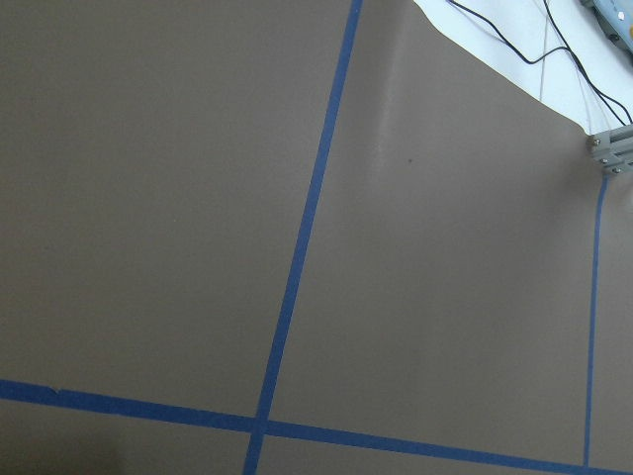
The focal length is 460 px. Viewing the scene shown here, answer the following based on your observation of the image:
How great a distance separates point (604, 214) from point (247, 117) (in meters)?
0.486

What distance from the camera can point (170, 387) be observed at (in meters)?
0.300

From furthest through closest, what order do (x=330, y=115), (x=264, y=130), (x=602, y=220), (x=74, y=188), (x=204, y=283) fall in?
(x=602, y=220), (x=330, y=115), (x=264, y=130), (x=204, y=283), (x=74, y=188)

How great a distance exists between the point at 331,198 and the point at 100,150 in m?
0.175

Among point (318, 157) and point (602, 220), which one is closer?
point (318, 157)

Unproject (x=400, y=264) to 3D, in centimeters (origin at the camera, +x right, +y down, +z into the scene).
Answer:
(7.4, 2.2, 40.8)

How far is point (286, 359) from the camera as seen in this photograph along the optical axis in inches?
13.50

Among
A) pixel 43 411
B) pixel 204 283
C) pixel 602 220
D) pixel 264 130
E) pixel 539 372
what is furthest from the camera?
pixel 602 220

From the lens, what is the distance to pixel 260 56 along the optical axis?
36.3cm

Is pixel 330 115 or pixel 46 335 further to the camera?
pixel 330 115

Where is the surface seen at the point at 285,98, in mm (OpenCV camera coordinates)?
(-25, -114, 370)

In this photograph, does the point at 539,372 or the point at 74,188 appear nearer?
the point at 74,188

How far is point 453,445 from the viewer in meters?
0.414

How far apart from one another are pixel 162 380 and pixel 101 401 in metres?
0.037

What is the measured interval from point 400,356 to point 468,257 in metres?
0.127

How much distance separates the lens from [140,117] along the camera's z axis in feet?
1.022

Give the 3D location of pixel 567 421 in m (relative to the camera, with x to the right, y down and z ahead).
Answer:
(0.274, 0.198, 0.500)

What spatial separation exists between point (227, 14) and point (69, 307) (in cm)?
24.1

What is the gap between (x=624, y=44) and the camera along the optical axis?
2.836 feet

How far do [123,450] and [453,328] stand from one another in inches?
11.53

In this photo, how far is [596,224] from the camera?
1.879 feet

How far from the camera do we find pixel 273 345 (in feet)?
1.114

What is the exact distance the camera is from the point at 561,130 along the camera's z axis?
558 millimetres
